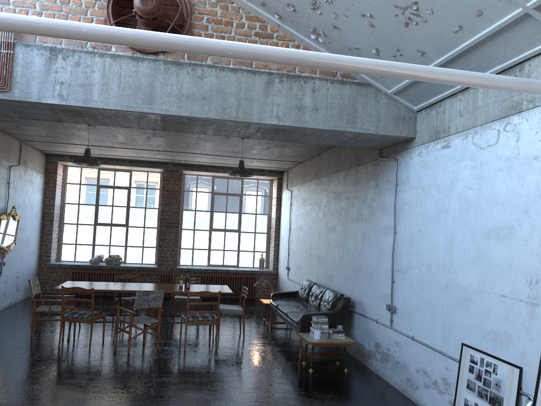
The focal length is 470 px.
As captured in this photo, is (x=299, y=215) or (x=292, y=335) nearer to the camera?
(x=292, y=335)

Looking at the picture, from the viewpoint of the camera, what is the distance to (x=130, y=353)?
7.51 m

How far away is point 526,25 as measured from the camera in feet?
13.0

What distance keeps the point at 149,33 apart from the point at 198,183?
1235 centimetres

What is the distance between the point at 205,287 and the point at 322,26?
217 inches

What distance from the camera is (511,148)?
4.47 m

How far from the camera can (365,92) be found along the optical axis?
244 inches

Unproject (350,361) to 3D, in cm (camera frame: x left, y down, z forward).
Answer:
(-131, 260, 769)

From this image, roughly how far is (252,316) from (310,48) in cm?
697

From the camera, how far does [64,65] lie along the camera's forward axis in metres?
5.48

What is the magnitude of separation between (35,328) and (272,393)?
17.4 ft

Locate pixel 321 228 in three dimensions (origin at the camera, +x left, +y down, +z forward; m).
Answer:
(-1.11, 0.56, 10.24)

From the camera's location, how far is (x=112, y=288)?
8353 mm

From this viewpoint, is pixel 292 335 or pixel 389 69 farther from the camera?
pixel 292 335

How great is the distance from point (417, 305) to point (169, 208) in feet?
30.4

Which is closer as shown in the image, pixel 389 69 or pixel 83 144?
pixel 389 69

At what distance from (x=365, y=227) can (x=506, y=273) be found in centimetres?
346

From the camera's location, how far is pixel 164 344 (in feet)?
26.7

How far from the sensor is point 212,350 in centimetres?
794

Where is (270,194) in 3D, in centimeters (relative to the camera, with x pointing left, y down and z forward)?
(1, -26, 1514)

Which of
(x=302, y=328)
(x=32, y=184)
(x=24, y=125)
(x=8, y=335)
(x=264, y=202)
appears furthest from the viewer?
(x=264, y=202)

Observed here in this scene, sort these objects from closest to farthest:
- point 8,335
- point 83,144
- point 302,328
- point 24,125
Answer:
point 302,328
point 8,335
point 24,125
point 83,144

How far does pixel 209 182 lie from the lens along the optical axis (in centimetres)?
1485
